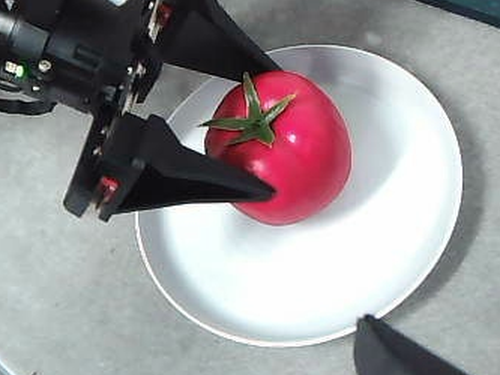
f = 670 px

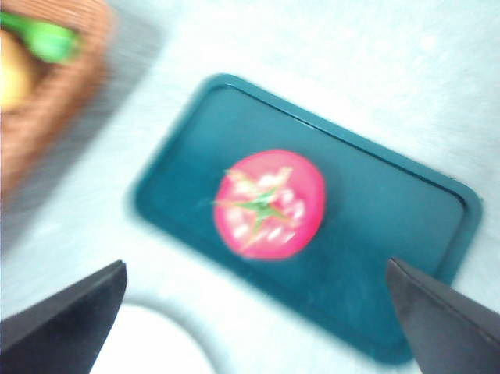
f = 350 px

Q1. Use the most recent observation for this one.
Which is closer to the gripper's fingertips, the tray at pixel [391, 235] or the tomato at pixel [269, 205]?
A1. The tomato

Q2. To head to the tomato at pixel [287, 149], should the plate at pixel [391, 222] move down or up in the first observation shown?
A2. Up

